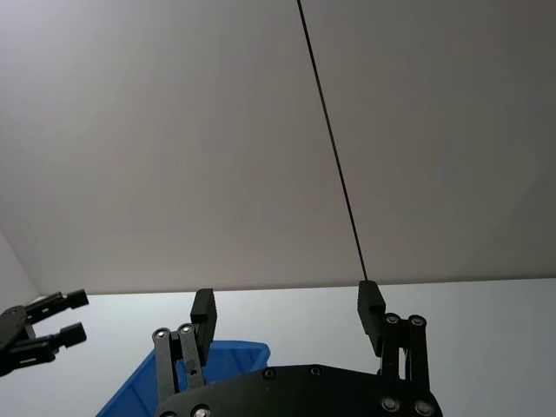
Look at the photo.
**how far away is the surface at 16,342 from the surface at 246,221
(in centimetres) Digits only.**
38.6

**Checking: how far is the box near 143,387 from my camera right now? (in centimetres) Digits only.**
43.7

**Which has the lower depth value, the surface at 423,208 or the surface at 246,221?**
surface at 423,208

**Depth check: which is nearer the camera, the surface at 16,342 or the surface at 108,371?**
surface at 16,342

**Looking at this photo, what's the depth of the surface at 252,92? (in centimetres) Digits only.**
53.3

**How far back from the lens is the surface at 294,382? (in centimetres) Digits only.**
11.0

